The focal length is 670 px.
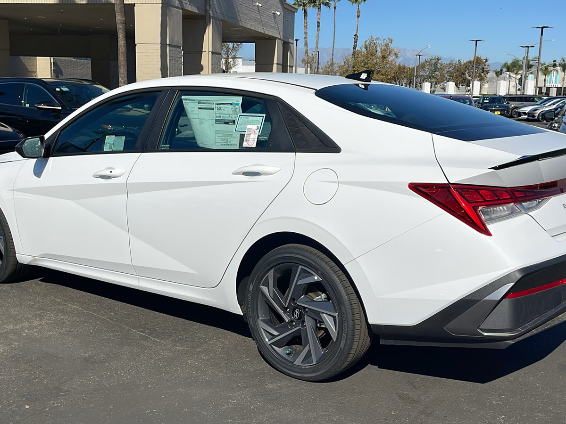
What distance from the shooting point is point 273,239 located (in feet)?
11.7

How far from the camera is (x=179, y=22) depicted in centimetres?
2705

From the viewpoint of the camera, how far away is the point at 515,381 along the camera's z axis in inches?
141

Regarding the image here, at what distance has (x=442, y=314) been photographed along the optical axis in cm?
301

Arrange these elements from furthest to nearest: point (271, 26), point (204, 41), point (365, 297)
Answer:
1. point (271, 26)
2. point (204, 41)
3. point (365, 297)

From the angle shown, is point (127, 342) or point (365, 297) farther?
point (127, 342)

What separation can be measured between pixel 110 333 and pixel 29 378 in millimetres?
731

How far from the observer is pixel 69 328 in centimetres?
433

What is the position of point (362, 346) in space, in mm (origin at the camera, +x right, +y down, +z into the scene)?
(396, 669, 3309)

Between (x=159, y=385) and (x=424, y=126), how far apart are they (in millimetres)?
1933

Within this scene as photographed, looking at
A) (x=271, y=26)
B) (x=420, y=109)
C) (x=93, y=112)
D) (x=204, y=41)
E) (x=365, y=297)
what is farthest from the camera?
(x=271, y=26)

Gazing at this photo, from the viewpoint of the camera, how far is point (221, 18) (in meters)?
31.7

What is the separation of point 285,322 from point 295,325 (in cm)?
7

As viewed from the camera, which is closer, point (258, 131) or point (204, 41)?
point (258, 131)

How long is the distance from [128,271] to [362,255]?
5.79 feet

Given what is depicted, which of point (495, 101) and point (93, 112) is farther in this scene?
point (495, 101)

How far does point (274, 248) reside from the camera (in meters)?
3.58

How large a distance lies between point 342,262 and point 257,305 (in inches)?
26.0

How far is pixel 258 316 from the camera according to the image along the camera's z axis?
3661 millimetres

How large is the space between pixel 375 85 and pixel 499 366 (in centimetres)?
191

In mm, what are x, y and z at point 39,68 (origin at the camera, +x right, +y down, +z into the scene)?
(-20877, -12348, 56969)

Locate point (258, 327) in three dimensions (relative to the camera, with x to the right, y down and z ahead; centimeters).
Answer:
(-13, 63, 367)

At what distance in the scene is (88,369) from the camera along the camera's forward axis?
3.70m
